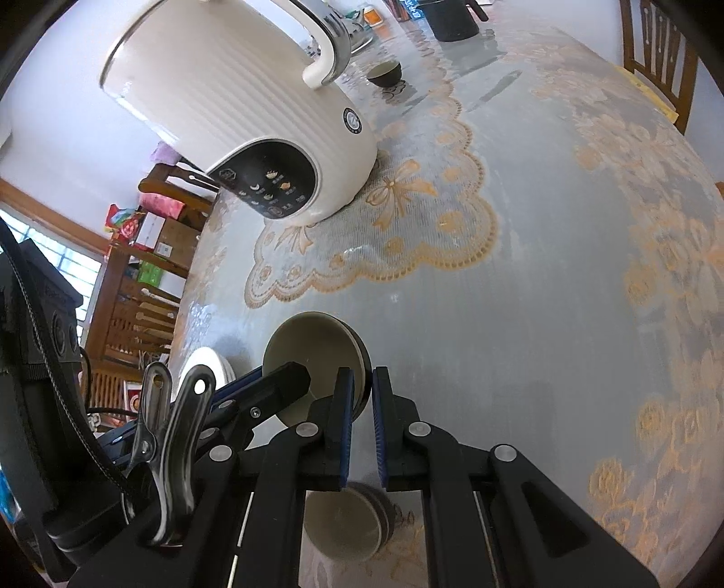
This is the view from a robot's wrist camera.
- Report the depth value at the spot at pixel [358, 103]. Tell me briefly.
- The spot at pixel [358, 103] has a depth from the camera of 36.8 cm.
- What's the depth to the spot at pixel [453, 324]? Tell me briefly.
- Measured from the camera, the spot at pixel [453, 324] is 18.6 cm away.
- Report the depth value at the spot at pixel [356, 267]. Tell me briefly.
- The camera is separated from the spot at pixel [356, 267] by 24.9 cm.
